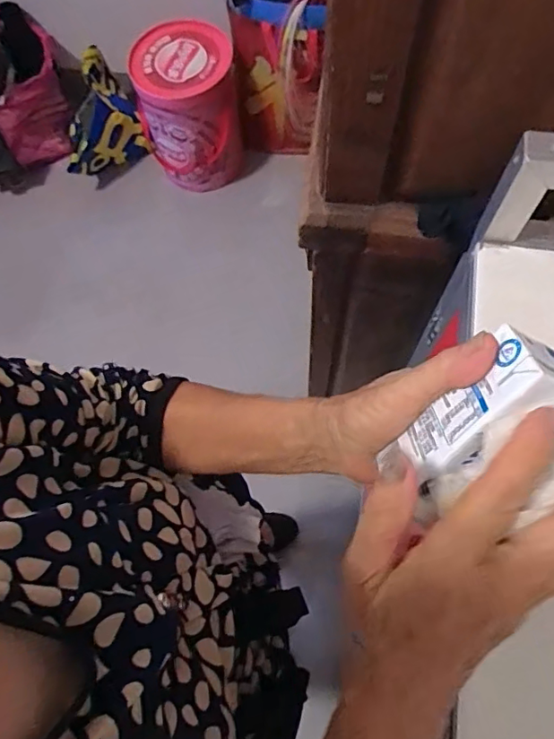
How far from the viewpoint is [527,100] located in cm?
37.6

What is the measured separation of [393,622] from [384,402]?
11.2 centimetres

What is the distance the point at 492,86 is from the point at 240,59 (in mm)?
1269

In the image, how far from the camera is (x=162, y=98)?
4.401 ft

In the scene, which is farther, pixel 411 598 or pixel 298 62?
pixel 298 62

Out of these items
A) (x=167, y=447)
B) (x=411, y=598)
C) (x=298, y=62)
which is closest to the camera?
(x=411, y=598)

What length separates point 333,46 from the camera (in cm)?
36.0

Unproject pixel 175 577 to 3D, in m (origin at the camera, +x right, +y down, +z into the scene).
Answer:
(-0.064, 0.130, 0.342)

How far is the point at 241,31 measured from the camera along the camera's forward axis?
53.68 inches

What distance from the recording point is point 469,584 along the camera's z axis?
218 mm

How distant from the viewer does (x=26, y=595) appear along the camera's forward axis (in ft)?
0.76

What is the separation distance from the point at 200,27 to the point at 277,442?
1.41m

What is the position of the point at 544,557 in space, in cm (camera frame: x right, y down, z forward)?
(11.0, 7.7, 22.3)

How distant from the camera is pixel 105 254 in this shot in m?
1.85

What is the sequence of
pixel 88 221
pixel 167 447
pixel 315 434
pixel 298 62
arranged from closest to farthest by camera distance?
pixel 315 434
pixel 167 447
pixel 298 62
pixel 88 221

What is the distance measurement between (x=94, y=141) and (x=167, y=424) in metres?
1.39

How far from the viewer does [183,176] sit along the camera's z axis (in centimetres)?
158.4

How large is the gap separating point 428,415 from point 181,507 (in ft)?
0.61

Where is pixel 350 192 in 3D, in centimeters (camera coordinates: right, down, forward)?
(6.7, -16.2, 49.7)

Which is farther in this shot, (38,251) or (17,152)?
(38,251)

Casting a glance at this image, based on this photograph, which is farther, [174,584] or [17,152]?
[17,152]

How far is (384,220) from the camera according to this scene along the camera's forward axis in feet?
1.61

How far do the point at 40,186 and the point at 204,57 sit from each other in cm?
66.3
